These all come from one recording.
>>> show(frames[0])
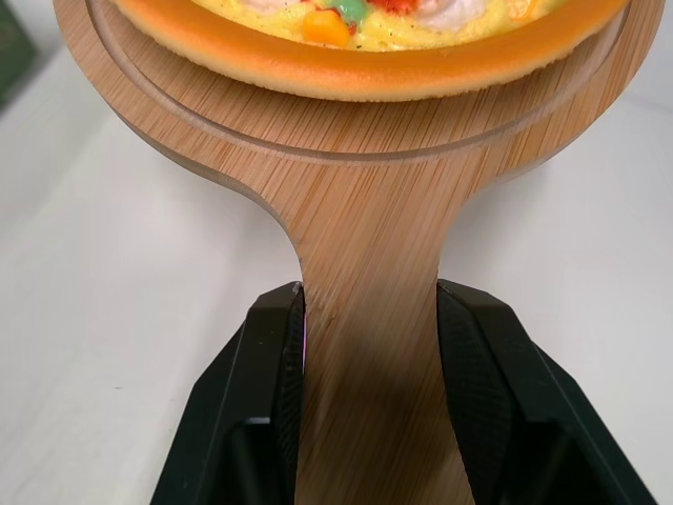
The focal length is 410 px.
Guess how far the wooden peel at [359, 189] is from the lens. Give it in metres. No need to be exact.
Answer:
0.10
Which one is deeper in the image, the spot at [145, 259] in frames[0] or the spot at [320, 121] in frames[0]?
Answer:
spot at [145, 259] in frames[0]
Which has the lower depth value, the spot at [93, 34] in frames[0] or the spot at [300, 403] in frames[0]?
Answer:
spot at [300, 403] in frames[0]
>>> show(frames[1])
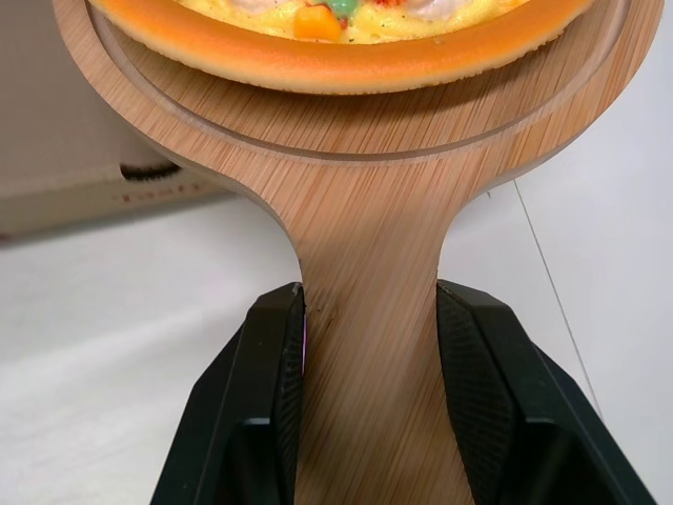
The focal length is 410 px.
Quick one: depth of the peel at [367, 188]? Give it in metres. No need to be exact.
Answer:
0.10
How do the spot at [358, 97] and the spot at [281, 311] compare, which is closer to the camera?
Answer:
spot at [281, 311]
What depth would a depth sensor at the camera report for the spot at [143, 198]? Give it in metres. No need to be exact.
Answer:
0.17
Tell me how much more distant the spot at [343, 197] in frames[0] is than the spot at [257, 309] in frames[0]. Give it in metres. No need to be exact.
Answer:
0.02
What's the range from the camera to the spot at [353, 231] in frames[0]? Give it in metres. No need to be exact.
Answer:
0.10
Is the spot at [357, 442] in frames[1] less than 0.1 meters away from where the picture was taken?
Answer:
Yes
